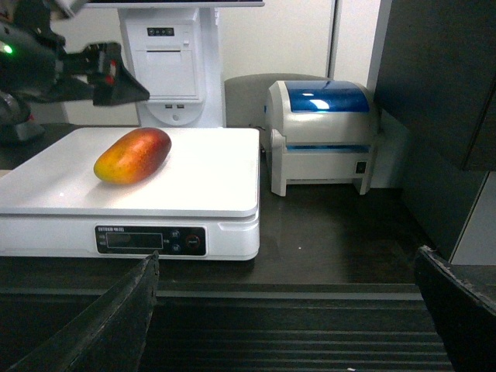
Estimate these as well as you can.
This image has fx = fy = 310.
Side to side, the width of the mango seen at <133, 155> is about 2.4 inches.
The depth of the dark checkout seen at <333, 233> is 18.3 inches.
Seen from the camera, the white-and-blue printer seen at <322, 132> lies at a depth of 19.2 inches.
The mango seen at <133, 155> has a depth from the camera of 15.1 inches.
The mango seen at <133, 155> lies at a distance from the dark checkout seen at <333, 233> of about 11.7 inches.
